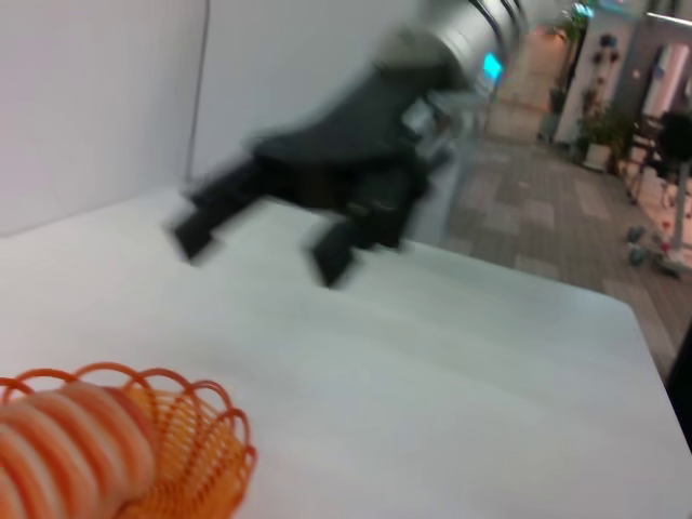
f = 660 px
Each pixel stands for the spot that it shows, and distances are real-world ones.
the spot at 21,333–the spot at 291,36 distance: 529mm
the spot at 287,331–the spot at 449,331 distance: 166mm
the spot at 283,471–the spot at 256,97 distance: 590mm
camera range to the spot at 533,426: 502mm
the spot at 256,97 distance from lens: 871mm
relative depth the spot at 291,36 wrt the spot at 21,333: 374mm
the spot at 449,331/the spot at 283,471 closer to camera: The spot at 283,471
camera depth of the spot at 287,331: 558mm
